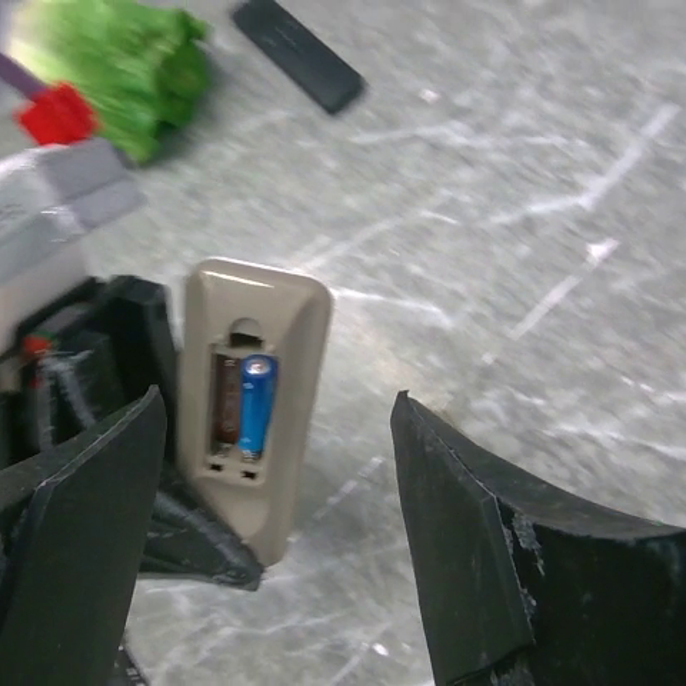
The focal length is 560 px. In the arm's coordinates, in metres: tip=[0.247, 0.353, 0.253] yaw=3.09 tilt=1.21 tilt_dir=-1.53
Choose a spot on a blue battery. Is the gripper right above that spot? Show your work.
Blue battery: pixel (259, 368)
Going straight down, the gripper lands at: (379, 480)
Error right in the image ~ -0.013 m
Error up in the image ~ 0.018 m
Image right, in the arm's axes = (cos(yaw), sin(yaw)) = (cos(3.09), sin(3.09)) = (-0.999, 0.052)
Image up, in the arm's axes = (-sin(yaw), cos(yaw)) = (-0.052, -0.999)
Move = error right * image right + error up * image up = -0.013 * (-0.999, 0.052) + 0.018 * (-0.052, -0.999) = (0.012, -0.019) m
Target = tip + move = (0.247, 0.353) + (0.012, -0.019) = (0.259, 0.334) m
Length of the move = sqrt(0.012**2 + (-0.019)**2) = 0.022 m
Lined up (within 0.02 m)? 0.022 >= 0.02, so no
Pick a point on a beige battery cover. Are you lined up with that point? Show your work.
Beige battery cover: pixel (246, 310)
Going straight down, the gripper lands at: (379, 480)
Error right in the image ~ -0.014 m
Error up in the image ~ 0.034 m
Image right, in the arm's axes = (cos(yaw), sin(yaw)) = (cos(3.09), sin(3.09)) = (-0.999, 0.052)
Image up, in the arm's axes = (-sin(yaw), cos(yaw)) = (-0.052, -0.999)
Move = error right * image right + error up * image up = -0.014 * (-0.999, 0.052) + 0.034 * (-0.052, -0.999) = (0.012, -0.035) m
Target = tip + move = (0.247, 0.353) + (0.012, -0.035) = (0.259, 0.318) m
Length of the move = sqrt(0.012**2 + (-0.035)**2) = 0.037 m
Lined up (within 0.02 m)? 0.037 >= 0.02, so no
